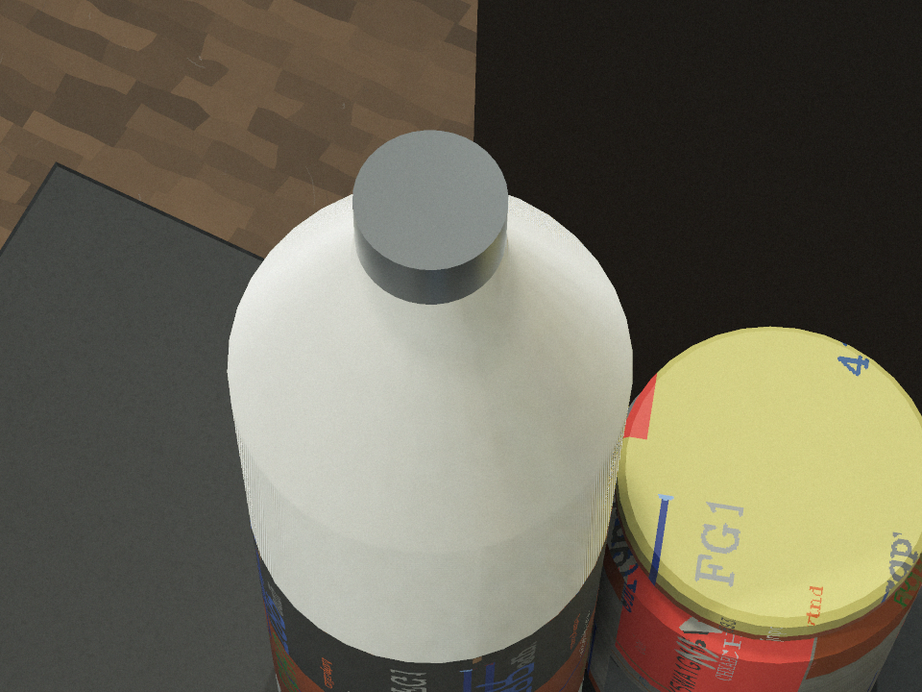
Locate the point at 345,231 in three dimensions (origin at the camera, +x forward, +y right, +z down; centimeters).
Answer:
(58.8, -2.4, -2.3)

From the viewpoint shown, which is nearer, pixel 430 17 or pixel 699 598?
pixel 699 598

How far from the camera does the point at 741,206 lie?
146.2 cm

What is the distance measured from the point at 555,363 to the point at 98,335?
315 millimetres

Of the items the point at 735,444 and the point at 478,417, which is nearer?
the point at 478,417

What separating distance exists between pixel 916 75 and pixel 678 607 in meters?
0.601

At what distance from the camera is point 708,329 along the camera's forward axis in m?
1.606

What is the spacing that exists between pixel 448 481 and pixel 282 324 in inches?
1.88

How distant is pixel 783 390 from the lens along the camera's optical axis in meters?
0.733

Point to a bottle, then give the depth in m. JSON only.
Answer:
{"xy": [429, 432], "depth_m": 0.589}

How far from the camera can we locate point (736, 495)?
0.722m

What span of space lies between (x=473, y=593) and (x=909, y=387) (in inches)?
37.18

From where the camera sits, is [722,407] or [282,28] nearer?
[722,407]

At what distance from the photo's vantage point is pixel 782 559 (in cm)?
71.5

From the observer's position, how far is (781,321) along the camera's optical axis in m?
1.555

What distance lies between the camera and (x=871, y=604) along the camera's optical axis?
2.341 feet

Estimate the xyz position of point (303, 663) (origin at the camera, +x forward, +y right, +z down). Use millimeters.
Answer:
(725, -39, 80)

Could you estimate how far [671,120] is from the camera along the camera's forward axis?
1420 mm
